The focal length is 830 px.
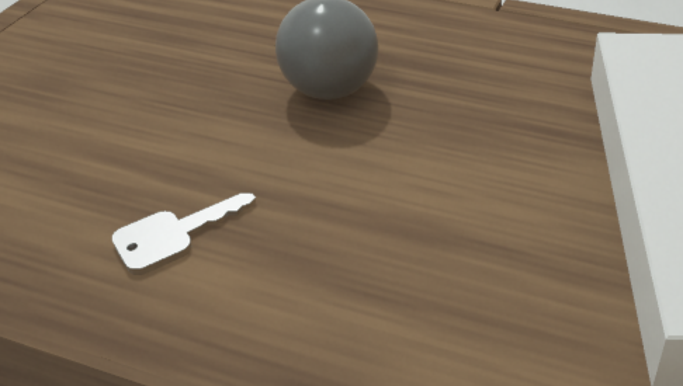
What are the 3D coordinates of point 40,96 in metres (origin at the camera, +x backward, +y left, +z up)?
(-0.370, 0.130, 0.042)

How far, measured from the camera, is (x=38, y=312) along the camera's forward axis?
0.277 m

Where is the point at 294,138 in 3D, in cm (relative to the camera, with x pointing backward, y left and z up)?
(-33.5, 1.9, 2.2)

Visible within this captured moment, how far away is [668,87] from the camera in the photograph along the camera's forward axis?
0.993 ft

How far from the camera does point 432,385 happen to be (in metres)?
0.243

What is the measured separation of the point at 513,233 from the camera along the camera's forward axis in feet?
0.939

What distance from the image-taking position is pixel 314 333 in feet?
0.857

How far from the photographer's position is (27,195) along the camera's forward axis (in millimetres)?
321

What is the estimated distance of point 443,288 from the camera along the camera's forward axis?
0.270 metres

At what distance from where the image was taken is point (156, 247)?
0.951 feet

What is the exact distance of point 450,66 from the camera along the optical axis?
1.202 ft
